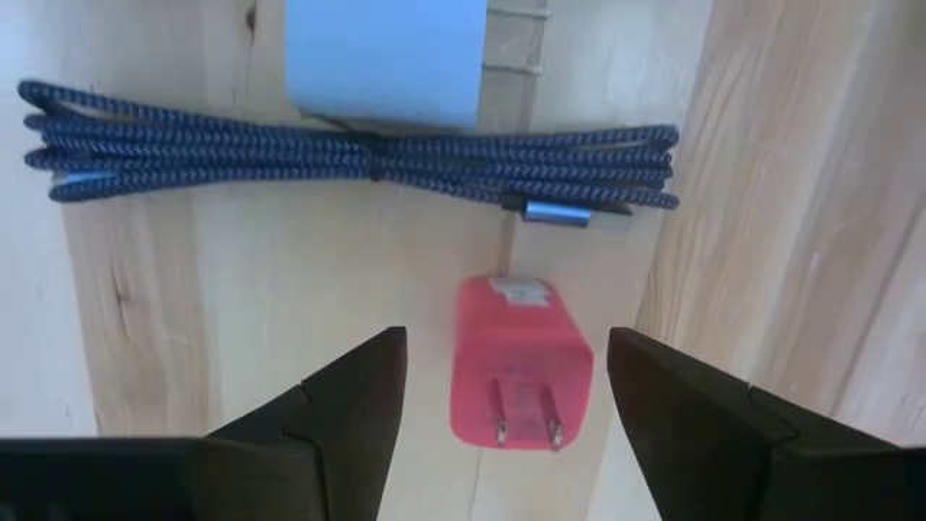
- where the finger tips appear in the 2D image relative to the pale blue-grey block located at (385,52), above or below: Below.
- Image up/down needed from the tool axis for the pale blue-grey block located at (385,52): Up.
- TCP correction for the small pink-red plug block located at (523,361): Right by 0.3 centimeters, then down by 0.5 centimeters.
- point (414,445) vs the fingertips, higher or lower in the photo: Lower.
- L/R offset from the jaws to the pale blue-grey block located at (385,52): Left by 2.8 centimeters.
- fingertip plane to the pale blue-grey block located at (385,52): 1.6 centimeters.
